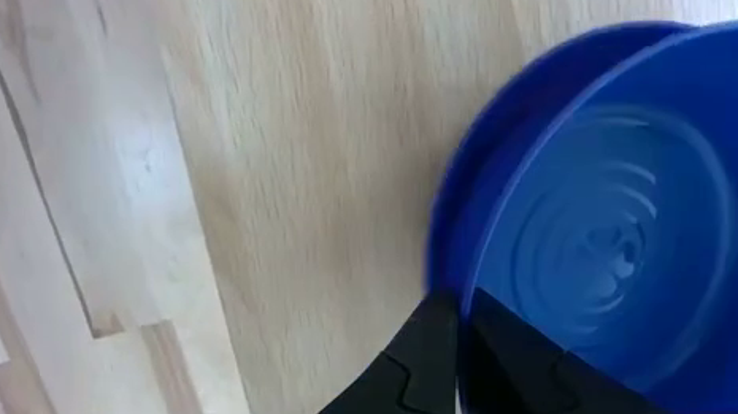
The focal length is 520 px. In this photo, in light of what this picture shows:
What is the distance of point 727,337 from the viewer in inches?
5.71

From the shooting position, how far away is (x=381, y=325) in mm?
178

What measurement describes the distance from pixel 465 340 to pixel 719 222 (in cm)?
10.9

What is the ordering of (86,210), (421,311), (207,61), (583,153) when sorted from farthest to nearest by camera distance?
(86,210), (207,61), (583,153), (421,311)

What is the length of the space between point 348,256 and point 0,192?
0.223m

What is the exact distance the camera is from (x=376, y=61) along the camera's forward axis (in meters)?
0.165

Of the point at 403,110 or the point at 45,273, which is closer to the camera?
the point at 403,110

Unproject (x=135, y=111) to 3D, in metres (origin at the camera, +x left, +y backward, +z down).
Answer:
(0.126, -0.295, -0.051)

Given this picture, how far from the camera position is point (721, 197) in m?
0.146

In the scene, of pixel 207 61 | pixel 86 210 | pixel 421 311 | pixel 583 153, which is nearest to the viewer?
pixel 421 311

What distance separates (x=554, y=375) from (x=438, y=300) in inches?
1.29

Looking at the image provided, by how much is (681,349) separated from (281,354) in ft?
0.423

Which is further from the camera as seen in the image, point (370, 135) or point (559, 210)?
point (370, 135)

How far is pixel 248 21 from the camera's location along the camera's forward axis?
6.26 inches

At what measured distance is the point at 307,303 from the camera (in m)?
0.173

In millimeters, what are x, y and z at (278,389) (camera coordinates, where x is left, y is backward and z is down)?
(30, -176, 62)

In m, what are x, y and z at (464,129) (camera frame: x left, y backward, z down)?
(-0.032, -0.172, -0.026)

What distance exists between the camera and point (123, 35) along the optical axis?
0.949 ft

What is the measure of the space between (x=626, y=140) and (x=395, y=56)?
0.074 meters

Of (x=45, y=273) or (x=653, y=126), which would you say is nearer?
(x=653, y=126)

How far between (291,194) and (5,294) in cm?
22.3

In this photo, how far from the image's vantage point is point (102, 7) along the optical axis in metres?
0.286

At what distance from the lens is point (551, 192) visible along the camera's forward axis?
13.9 cm
